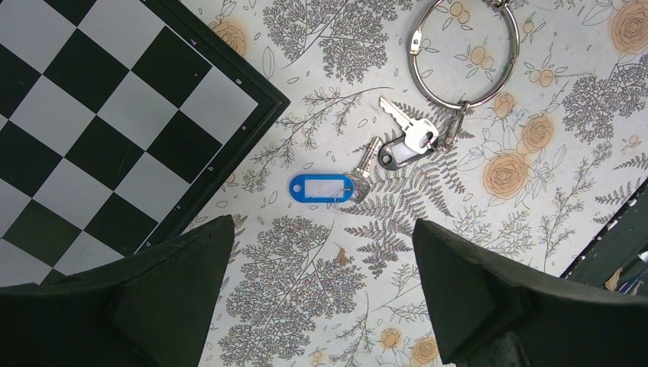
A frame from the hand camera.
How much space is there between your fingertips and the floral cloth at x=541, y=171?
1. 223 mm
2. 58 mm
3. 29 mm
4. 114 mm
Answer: 1. 223 mm
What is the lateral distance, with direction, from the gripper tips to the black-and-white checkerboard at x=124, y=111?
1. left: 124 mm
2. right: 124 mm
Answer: 1. left: 124 mm
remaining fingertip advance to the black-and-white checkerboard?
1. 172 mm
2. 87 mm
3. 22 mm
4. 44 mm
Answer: 2. 87 mm
